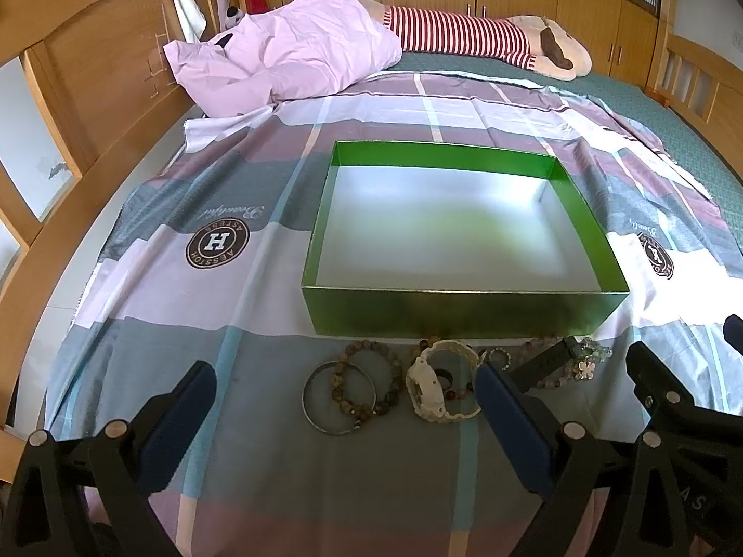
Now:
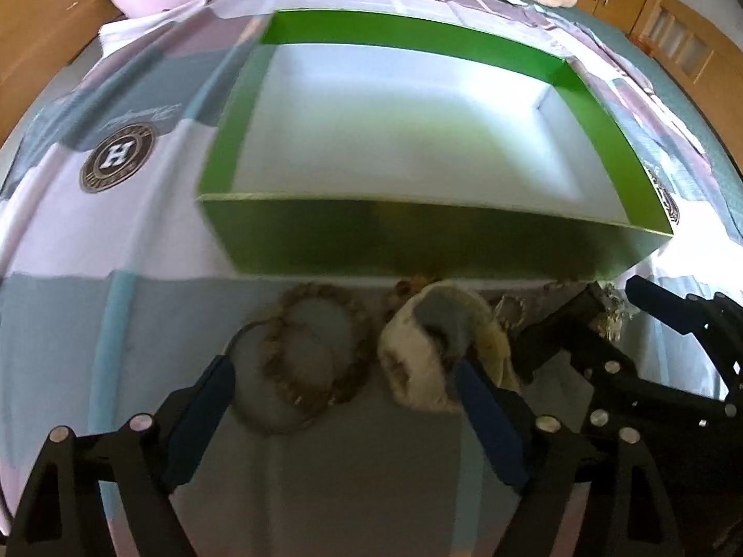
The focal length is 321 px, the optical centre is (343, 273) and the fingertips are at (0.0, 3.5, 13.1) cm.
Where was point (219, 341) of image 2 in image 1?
[302, 376]
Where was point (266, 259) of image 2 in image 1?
[338, 325]
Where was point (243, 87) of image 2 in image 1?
[323, 206]
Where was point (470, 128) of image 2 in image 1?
[481, 228]
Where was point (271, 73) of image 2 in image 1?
[335, 189]
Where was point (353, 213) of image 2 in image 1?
[395, 298]
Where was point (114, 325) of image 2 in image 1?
[226, 363]
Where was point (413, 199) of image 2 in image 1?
[433, 289]
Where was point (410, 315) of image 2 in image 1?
[424, 361]
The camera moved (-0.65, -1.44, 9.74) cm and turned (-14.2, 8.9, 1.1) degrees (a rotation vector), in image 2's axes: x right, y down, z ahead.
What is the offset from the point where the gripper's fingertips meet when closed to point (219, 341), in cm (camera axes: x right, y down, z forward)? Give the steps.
Match in image 1: (302, 376)
Lens distortion: small
With the camera's turn undone = (302, 376) rotated by (14.2, -8.9, -1.1) degrees = (254, 296)
Parallax in y = 296 - 341 = -45 px
Pixels from centre = 296 - 273 = 23 px
Depth = (focal length · move down - pixels from centre · move ahead) / parallax = (321 · (-1.44) - 23 · 9.74) / (-45) = (-462.24 - 224.02) / (-45) = -686.26 / (-45) = 15.3 cm
Right of the camera ≈ -6.4 cm
Down from the camera ≈ 3.5 cm
From the fingertips = (right, down, depth) - fingertips = (-6.4, 3.5, 15.3) - (0.0, 3.5, 13.1) = (-6.4, 0.0, 2.2) cm
Would closing now pinch that exact spot? no
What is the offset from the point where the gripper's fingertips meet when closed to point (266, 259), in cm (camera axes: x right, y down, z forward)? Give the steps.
Match in image 1: (338, 325)
Lens distortion: small
With the camera's turn undone = (338, 325) rotated by (14.2, -8.9, -1.1) degrees = (288, 246)
Parallax in x = 288 - 266 = 22 px
Pixels from centre = 288 - 343 = -55 px
Depth = (focal length · move right - pixels from centre · move ahead) / parallax = (321 · (-0.65) - (-55) · 9.74) / 22 = (-208.65 - (-535.7)) / 22 = 327.05 / 22 = 14.9 cm
Right of the camera = (x - centre x) · depth / focal length = (266 - 343) · 14.9 / 321 = -3.6 cm
Down from the camera = (y - centre y) · depth / focal length = (259 - 273) · 14.9 / 321 = -0.6 cm
From the fingertips = (right, down, depth) - fingertips = (-3.6, -0.6, 14.9) - (0.0, 3.5, 13.1) = (-3.6, -4.1, 1.8) cm
Would closing now pinch that exact spot? no
